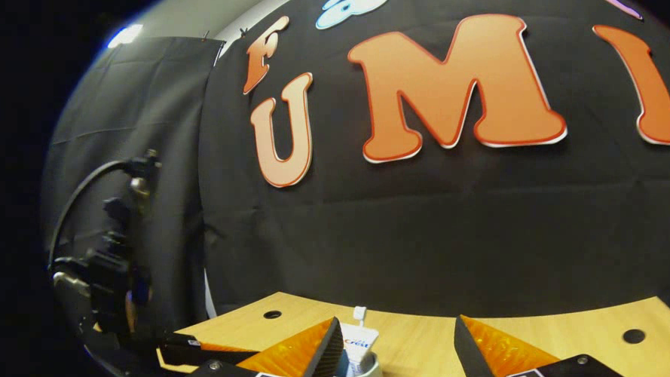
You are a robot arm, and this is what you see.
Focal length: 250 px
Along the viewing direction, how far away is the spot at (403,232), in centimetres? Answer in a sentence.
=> The range from the camera to the spot at (403,232) is 43.2 cm.
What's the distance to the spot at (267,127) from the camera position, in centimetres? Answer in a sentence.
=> The camera is separated from the spot at (267,127) by 66.8 cm.
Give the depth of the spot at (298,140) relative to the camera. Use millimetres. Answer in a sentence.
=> The depth of the spot at (298,140) is 578 mm.
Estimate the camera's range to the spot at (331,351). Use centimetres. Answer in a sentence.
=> The spot at (331,351) is at a depth of 10.3 cm.
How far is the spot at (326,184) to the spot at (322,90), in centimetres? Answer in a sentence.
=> The estimated distance from the spot at (322,90) to the spot at (326,184) is 24.6 cm.
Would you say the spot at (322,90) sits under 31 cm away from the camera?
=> No
